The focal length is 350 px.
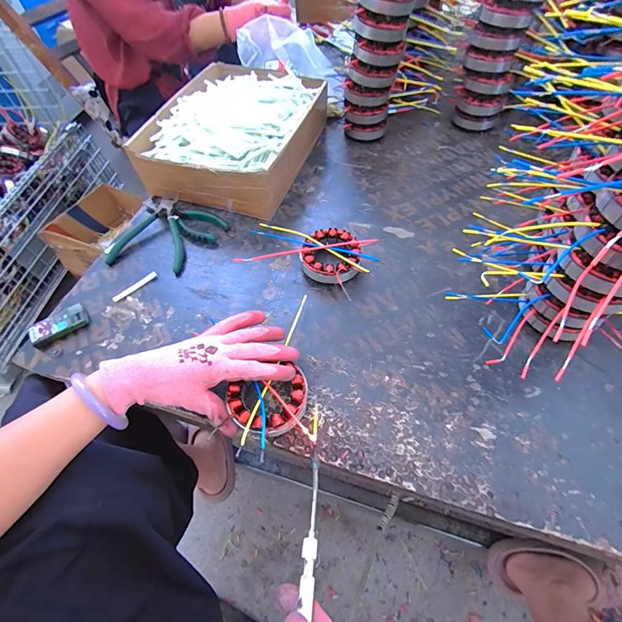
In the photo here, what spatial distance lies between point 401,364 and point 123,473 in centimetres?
32.3

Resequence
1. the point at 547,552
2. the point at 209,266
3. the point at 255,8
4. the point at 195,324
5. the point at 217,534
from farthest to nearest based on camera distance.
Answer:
the point at 217,534 → the point at 255,8 → the point at 547,552 → the point at 209,266 → the point at 195,324

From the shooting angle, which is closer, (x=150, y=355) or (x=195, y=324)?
(x=150, y=355)

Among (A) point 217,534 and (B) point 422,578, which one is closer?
(B) point 422,578

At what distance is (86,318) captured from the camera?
18.22 inches

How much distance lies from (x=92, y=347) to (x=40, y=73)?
111.4 centimetres

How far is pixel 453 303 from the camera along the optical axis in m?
0.464

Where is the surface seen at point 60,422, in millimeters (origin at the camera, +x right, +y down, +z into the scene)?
(-222, 99, 307)

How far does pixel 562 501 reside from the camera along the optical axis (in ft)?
1.084

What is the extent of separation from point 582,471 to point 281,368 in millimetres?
318

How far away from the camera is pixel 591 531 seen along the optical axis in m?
0.315

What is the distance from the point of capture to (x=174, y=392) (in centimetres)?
33.9

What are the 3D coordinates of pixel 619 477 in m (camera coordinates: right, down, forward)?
(0.303, 0.164, 0.339)

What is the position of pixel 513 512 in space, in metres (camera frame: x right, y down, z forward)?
(0.192, 0.191, 0.327)

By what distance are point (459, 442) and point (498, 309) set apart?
0.627ft

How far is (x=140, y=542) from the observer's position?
0.372 m

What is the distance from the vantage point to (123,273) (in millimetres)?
508

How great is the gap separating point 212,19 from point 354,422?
87.2 cm

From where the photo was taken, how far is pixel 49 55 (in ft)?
3.129

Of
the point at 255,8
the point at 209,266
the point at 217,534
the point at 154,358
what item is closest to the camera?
the point at 154,358

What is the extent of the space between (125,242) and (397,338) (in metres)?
0.431

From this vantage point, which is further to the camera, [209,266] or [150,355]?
[209,266]

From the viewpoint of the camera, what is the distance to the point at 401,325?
45.0 cm
